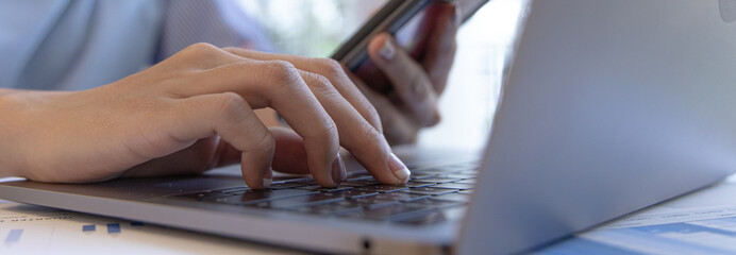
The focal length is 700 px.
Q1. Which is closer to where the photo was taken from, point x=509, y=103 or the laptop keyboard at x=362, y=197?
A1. Should be point x=509, y=103.

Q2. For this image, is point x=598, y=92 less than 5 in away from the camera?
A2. no

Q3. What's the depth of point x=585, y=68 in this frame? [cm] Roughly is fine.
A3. Its depth is about 28 cm.

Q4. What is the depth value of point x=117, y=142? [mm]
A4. Maybe 393 mm.

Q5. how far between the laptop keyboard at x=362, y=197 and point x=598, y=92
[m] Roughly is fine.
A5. ~0.11 m

